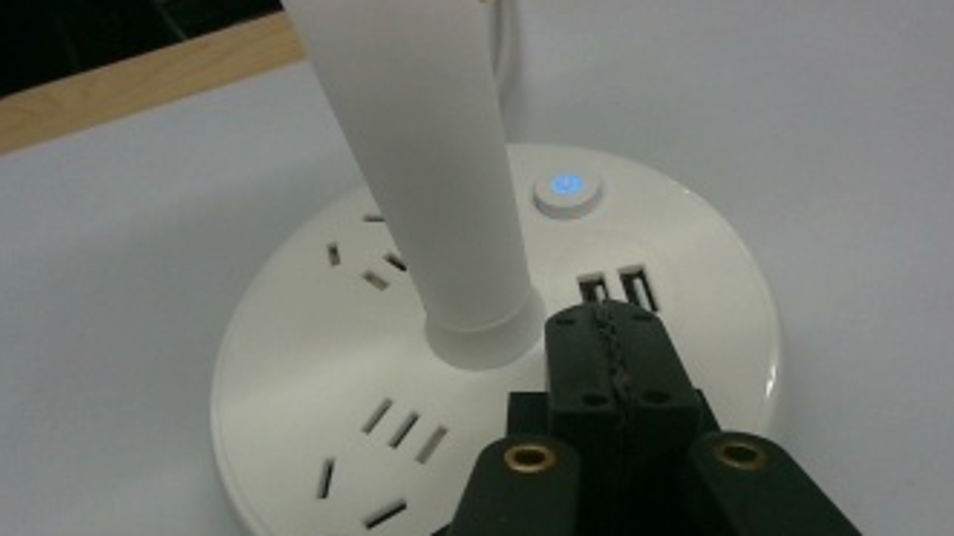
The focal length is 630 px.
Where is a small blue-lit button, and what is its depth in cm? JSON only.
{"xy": [572, 185], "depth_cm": 14.4}
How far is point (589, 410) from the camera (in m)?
0.08
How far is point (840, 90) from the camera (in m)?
0.20
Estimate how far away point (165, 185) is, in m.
0.21
